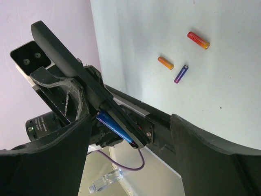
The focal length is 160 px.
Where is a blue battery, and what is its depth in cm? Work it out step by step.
Position in the image: (114, 126)
Edges: (97, 112), (132, 139)
Apparent span = √((132 − 97)² + (139 − 112)²) = 44 px
True span ≈ 4.2 cm
Distance from the camera = focal length × true span / apparent span = 160 × 4.2 / 44 = 15.3 cm
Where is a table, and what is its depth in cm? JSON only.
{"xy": [228, 94], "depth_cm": 25.4}
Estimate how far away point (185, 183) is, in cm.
10.8
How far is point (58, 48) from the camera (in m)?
0.140
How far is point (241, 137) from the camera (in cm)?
25.5
